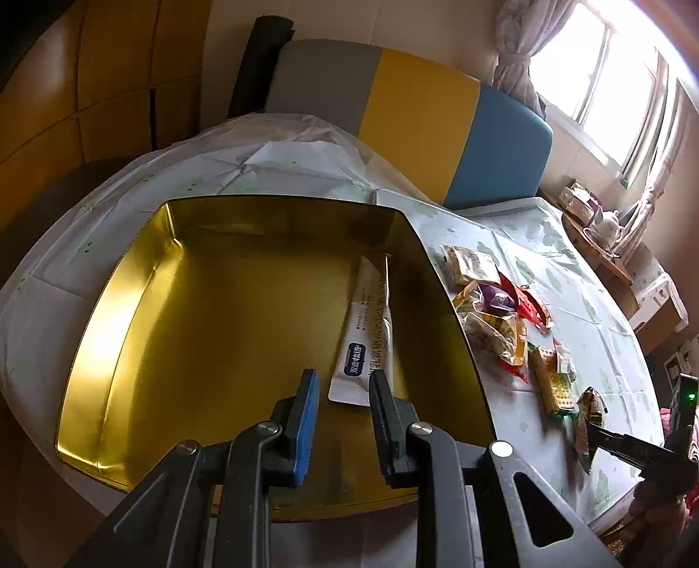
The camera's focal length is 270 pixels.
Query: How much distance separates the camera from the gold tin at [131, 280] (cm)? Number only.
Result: 19.3
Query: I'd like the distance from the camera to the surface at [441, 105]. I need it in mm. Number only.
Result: 709
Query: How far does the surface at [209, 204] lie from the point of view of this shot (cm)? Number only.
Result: 25.9
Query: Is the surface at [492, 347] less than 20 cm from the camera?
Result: no
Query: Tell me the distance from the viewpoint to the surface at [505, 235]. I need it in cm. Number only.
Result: 74.9
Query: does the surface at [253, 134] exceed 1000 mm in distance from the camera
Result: no
